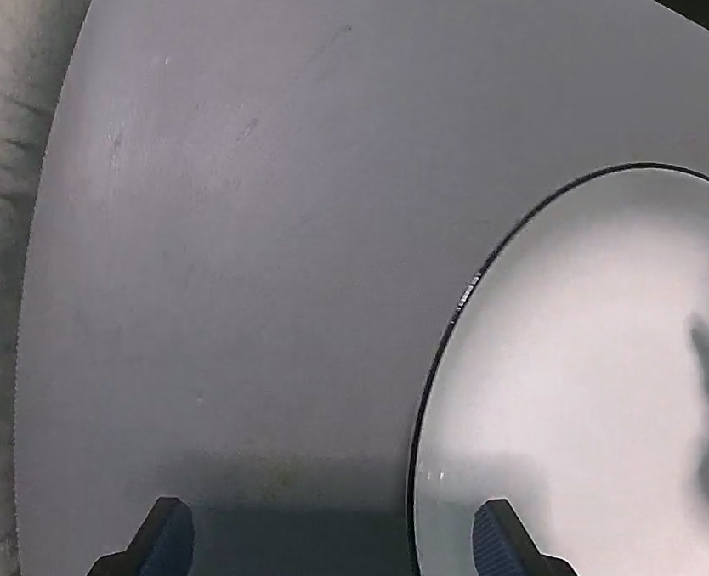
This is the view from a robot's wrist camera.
Query: I'd like to know which is nearer the camera: the surface at (31, 110) or the surface at (371, 469). Reply in plain English.
Result: When the surface at (31, 110) and the surface at (371, 469) are compared by distance to the camera, the closer is the surface at (371, 469).
Query: Please tell me the depth of the surface at (523, 176) as seen from the camera. [mm] Roughly is fine. Reply in plain English.
Result: The surface at (523, 176) is at a depth of 160 millimeters.
Query: How far does the surface at (484, 245) lie from the point of view of this shot? [mm] Roughly is fine. Reply in plain English.
Result: The camera sees the surface at (484, 245) at a depth of 156 millimeters.
Query: distance camera the surface at (518, 301)
[mm] Roughly is fine. Reply in plain English.
Result: In this image, the depth of the surface at (518, 301) is roughly 138 millimeters.
Query: What's the depth to the surface at (636, 87)? [mm] Roughly is fine. Reply in plain English.
Result: The camera is separated from the surface at (636, 87) by 172 millimeters.
Query: Could you estimate how far the surface at (335, 281) is from the camera? [mm] Roughly is fine. Reply in plain English.
Result: The surface at (335, 281) has a depth from the camera of 148 millimeters.
Query: Measure the straight-line distance from the surface at (518, 301) to the surface at (523, 176). [mm] Roughly is fine. Reply in plain English.
Result: A string stretched from the surface at (518, 301) to the surface at (523, 176) would measure 46 millimeters.
